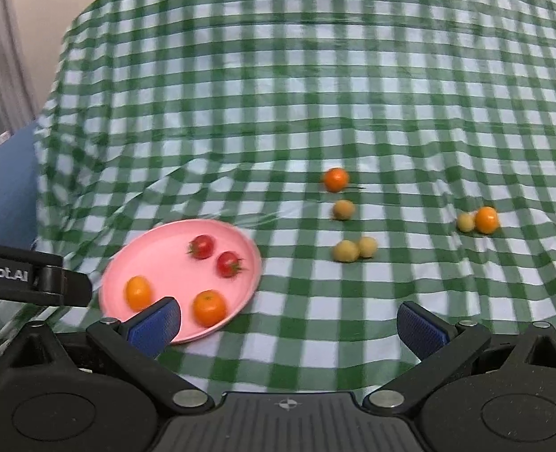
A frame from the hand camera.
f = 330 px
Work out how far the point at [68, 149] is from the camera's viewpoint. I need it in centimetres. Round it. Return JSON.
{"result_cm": 50}

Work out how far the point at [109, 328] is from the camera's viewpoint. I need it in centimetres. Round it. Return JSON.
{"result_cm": 8}

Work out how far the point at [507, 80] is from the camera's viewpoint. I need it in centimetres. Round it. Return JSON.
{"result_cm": 51}

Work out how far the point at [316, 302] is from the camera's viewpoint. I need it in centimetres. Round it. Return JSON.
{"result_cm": 36}

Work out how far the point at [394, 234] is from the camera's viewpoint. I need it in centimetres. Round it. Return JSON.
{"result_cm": 43}

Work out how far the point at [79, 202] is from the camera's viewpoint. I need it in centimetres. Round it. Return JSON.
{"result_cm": 52}

